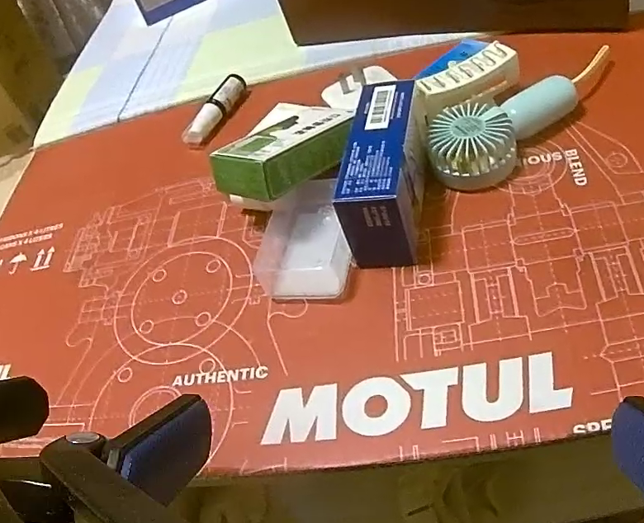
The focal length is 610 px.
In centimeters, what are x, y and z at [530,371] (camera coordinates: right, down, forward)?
(11.3, 6.1, 32.0)

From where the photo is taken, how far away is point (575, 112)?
1.435 feet

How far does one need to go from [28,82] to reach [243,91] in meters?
1.033

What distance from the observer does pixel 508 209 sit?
39.8 cm

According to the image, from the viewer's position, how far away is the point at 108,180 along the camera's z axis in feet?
1.885

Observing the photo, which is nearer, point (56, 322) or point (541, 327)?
point (541, 327)

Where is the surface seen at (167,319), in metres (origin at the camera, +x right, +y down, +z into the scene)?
(-0.111, 0.041, 0.432)

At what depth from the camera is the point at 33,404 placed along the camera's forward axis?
0.180m

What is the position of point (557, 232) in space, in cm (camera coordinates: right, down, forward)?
(14.9, -1.9, 37.3)

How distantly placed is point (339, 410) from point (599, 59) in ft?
1.115

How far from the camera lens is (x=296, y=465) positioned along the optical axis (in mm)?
331

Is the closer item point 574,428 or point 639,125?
point 574,428

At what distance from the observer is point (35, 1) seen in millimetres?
1780

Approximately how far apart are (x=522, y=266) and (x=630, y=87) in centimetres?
20.0

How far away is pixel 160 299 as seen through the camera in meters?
0.447

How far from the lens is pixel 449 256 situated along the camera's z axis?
38.9cm

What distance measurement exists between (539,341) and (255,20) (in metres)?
0.530

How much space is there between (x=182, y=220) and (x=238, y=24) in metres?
0.321

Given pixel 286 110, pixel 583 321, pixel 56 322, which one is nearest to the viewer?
pixel 583 321

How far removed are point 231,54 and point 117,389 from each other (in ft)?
1.328

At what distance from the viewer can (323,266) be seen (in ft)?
1.347

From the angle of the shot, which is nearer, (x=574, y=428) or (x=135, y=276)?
(x=574, y=428)

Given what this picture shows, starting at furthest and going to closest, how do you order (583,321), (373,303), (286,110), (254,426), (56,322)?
(286,110) > (56,322) > (373,303) > (254,426) > (583,321)
